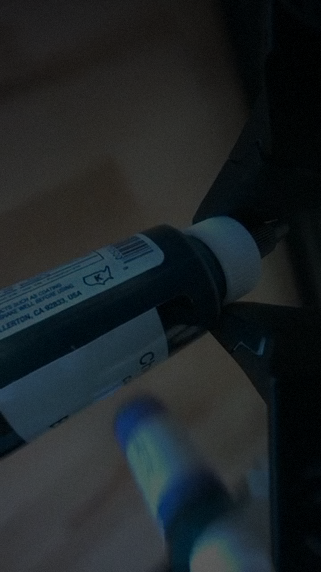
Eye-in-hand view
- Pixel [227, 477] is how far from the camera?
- ~23.5 cm
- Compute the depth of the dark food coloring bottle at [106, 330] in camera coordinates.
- ~6.3 cm
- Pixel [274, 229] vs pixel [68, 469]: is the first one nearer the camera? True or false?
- true
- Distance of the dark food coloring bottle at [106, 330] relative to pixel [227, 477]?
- ~23.6 cm
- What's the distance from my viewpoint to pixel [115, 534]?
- ~19.6 cm
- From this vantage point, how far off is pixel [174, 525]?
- ~11.2 cm
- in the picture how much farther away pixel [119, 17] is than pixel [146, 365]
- ~5.3 cm
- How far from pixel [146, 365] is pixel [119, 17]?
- ~14.6 cm
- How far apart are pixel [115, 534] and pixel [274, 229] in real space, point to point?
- ~22.5 cm
